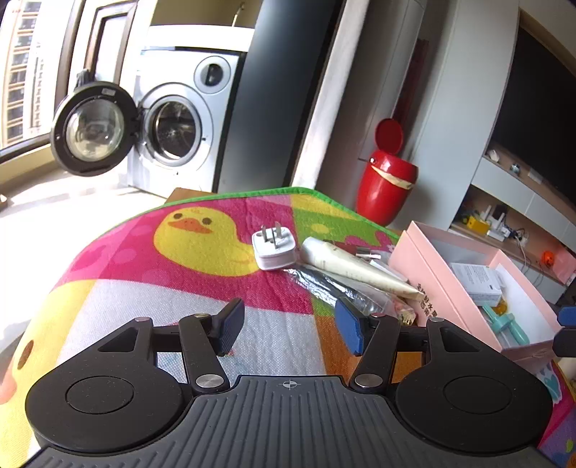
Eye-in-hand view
(1) The spot at pixel (466,176) is how far from the camera?
Solution: 1.40m.
(2) Tell me how far into the scene the spot at pixel (429,52) sits, measured from the camera.
Solution: 1.29m.
(3) Quick one: depth of the spot at pixel (459,199)?
Solution: 1.48m.
(4) Is the spot at pixel (62,298) nearer to the camera than the spot at pixel (477,224), or the other way round?
Solution: The spot at pixel (62,298).
(5) Tell me the distance from the camera to the spot at pixel (261,54).
Solution: 0.96m.
(6) Roughly how far is the spot at pixel (429,52) from the spot at pixel (459,199) in the actual scene?
Solution: 1.01m.
(7) Please give distance of the spot at pixel (62,298) from the spot at pixel (477,224).
Solution: 2.15m.
